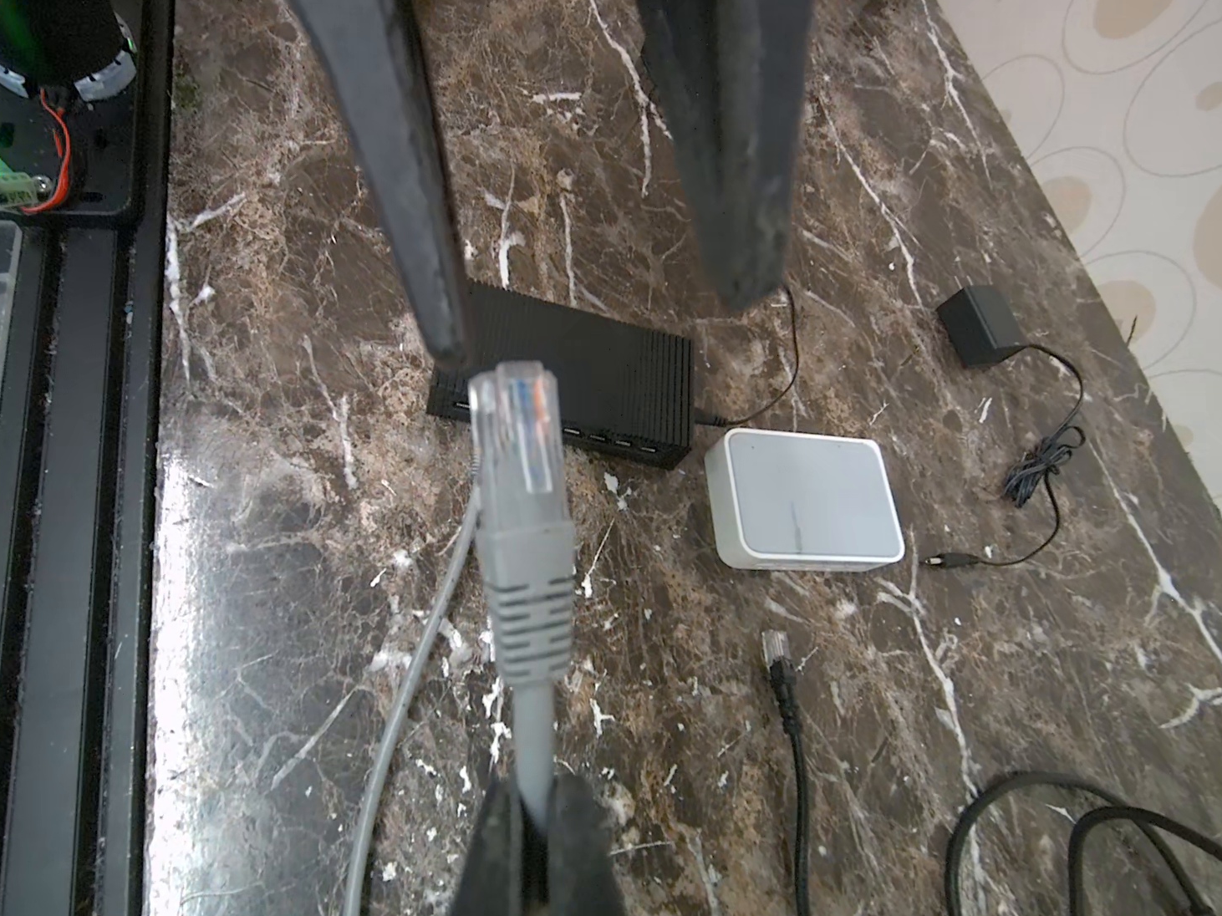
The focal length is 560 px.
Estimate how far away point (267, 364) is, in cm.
28.2
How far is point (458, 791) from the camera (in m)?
0.239
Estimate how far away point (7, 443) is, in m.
0.239
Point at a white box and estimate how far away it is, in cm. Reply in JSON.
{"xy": [801, 498], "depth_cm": 30.6}
